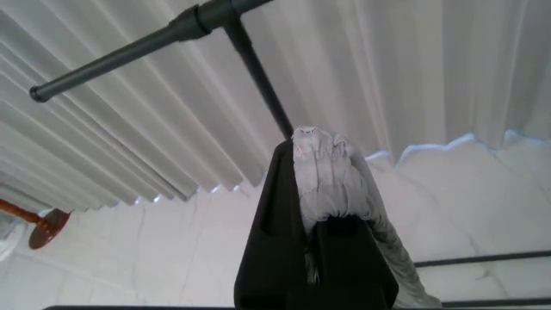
The spot at column 72, row 145 is it farther from camera than the spot at column 111, row 41?
=> Yes.
Between the spot at column 357, row 134 and the spot at column 459, row 251, which is at greater depth?
=> The spot at column 357, row 134 is deeper.
Need to know the nearer one: the spot at column 495, row 232 or the spot at column 17, row 252.
=> the spot at column 495, row 232
How much distance separates the camera from the spot at column 213, row 183?
=> Roughly 1.74m from the viewpoint.
Quick check: how far is the spot at column 111, row 41 from the spot at column 459, row 251?
=> Approximately 1.57m.
Find the real distance, not the image one, between the spot at column 495, row 232 and the spot at column 17, row 252.
=> It comes to 3.24m.
